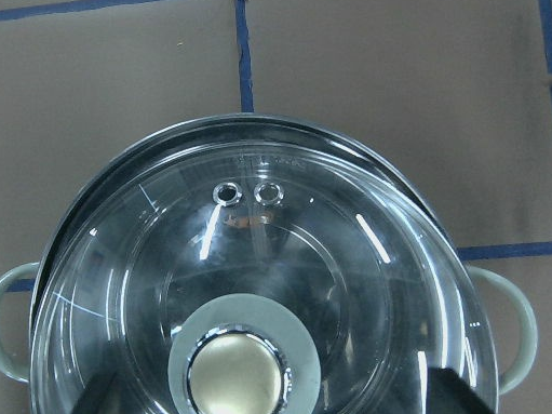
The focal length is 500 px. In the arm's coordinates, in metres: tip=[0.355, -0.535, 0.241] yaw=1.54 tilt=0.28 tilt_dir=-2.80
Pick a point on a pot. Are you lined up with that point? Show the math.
Pot: pixel (230, 343)
Spot straight below the gripper: (272, 357)
Error right in the image: about -0.017 m
Error up in the image: about 0.005 m
Image right, in the arm's axes = (cos(yaw), sin(yaw)) = (cos(1.54), sin(1.54)) = (0.031, 1.000)
Image up, in the arm's axes = (-sin(yaw), cos(yaw)) = (-1.000, 0.031)
Move = error right * image right + error up * image up = -0.017 * (0.031, 1.000) + 0.005 * (-1.000, 0.031) = (-0.006, -0.017) m
Goal = tip + move = (0.355, -0.535) + (-0.006, -0.017) = (0.349, -0.552) m
Distance to move = sqrt((-0.006)^2 + (-0.017)^2) = 0.018 m
Lined up (within 0.02 m)? 0.018 < 0.02, so yes
